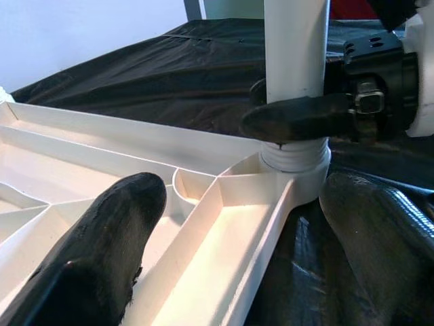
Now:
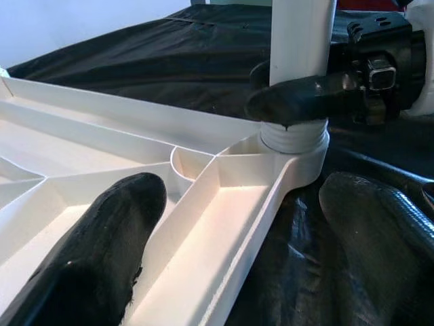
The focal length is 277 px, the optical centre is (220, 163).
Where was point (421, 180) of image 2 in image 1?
[422, 191]
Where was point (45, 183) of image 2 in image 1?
[49, 210]
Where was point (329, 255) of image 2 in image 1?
[334, 272]
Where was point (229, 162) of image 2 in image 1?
[231, 182]
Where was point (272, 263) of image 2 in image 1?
[277, 282]
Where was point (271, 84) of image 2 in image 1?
[268, 102]
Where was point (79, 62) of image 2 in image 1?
[80, 84]
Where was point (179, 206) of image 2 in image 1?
[183, 228]
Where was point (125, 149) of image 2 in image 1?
[127, 171]
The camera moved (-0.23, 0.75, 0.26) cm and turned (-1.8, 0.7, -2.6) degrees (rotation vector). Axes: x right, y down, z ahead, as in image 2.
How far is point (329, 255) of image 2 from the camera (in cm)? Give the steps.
In image 1: (334, 272)
Lens distortion: small
Corrected for the turn = (334, 272) rotated by (1.8, -0.7, 2.6) degrees = (324, 266)
Shift in y = 266 - 255 = 11 px
Pixels from centre = 266 - 163 = 103 px
Depth = (focal length * move down - pixels from centre * move ahead) / shift = (277 * 0.75 - 103 * 0.26) / 11 = (207.75 - 26.78) / 11 = 180.97 / 11 = 16.5 cm
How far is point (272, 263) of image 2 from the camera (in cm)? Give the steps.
In image 1: (277, 282)
Lens distortion: small
Corrected for the turn = (277, 282) rotated by (1.8, -0.7, 2.6) degrees = (268, 274)
Shift in y = 274 - 263 = 11 px
Pixels from centre = 274 - 163 = 111 px
Depth = (focal length * move down - pixels from centre * move ahead) / shift = (277 * 0.75 - 111 * 0.26) / 11 = (207.75 - 28.86) / 11 = 178.89 / 11 = 16.3 cm
